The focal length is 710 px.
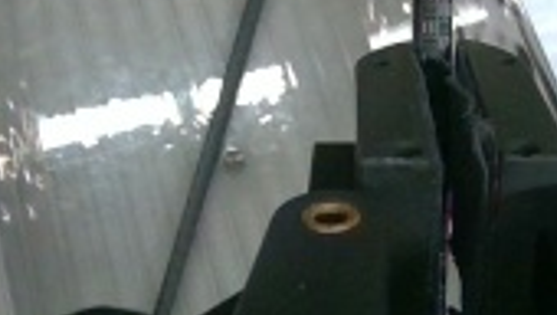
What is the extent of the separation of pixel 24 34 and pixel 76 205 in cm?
6.1

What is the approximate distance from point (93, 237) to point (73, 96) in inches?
1.83

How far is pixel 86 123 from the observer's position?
0.24 m

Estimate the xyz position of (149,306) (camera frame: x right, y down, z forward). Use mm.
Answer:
(-38, 44, 226)

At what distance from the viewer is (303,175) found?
232mm

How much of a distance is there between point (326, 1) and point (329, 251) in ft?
0.62

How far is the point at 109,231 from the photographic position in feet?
0.76

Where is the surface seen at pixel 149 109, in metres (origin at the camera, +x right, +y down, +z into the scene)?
(-0.041, -0.016, 0.239)

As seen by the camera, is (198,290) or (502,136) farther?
(198,290)

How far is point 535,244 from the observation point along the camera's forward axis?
0.258 ft

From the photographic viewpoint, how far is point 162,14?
24.6 cm

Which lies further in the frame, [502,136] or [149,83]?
[149,83]

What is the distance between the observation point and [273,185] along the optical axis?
0.23 meters

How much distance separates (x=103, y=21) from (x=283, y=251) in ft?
0.64

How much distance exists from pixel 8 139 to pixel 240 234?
8.0 cm

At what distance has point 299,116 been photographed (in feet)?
0.78

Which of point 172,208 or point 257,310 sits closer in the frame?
point 257,310

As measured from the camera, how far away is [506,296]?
8.1 centimetres

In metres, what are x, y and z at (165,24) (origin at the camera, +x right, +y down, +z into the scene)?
(-0.038, -0.045, 0.245)

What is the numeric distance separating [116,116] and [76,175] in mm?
22

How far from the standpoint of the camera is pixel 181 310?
0.23m
